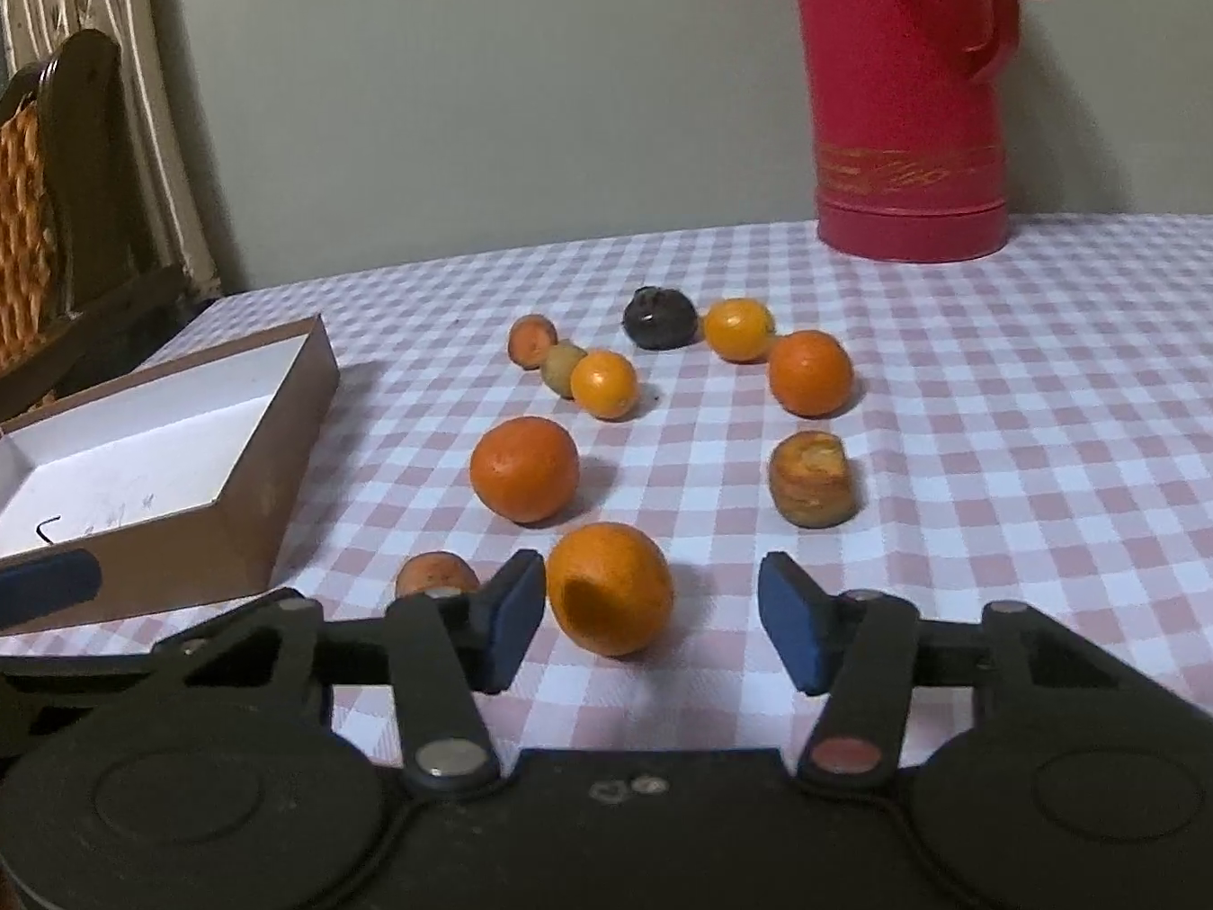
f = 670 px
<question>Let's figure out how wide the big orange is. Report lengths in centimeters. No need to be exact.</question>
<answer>4 centimetres.</answer>
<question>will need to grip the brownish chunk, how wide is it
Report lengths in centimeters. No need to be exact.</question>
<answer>3 centimetres.</answer>
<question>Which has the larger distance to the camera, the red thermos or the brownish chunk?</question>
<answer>The red thermos.</answer>
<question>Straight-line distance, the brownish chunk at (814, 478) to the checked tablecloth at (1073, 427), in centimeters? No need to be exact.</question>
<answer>13 centimetres.</answer>
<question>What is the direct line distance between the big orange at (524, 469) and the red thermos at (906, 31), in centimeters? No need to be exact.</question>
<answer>35 centimetres.</answer>
